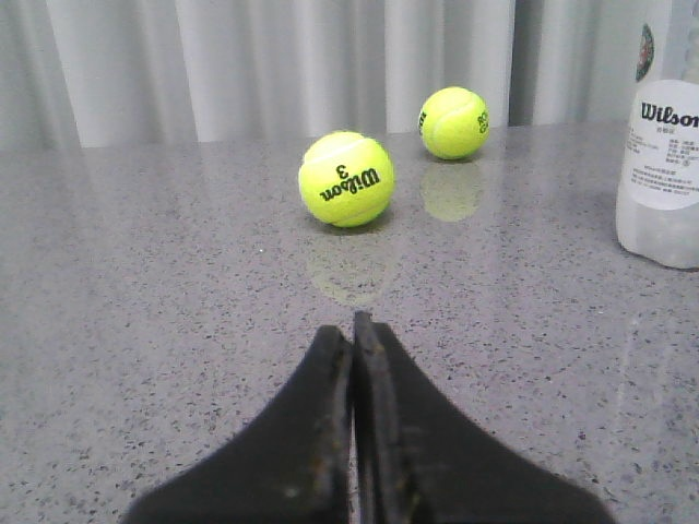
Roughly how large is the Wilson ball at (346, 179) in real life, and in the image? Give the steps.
True size ≈ 6.6 cm
Endpoints: (346, 131), (346, 227)
Size in pixels = 227 − 131 = 96 px
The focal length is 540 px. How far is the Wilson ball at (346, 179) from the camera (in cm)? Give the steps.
Distance = focal length × true size / size in pixels = 540 × 6.6 / 96 = 37.1 cm
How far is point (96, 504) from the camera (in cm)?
18.3
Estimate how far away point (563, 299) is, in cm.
28.5
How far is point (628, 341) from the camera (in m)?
0.25
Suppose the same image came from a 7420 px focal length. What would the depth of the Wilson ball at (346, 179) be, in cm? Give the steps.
Distance = focal length × true size / size in pixels = 7420 × 6.6 / 96 = 510.1 cm
